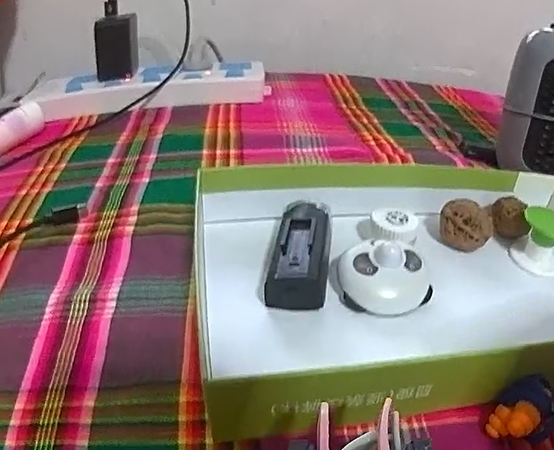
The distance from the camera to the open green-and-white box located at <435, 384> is 6 inches.
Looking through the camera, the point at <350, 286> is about 8 inches away.
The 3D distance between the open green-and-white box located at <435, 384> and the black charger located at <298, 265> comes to 3 inches.
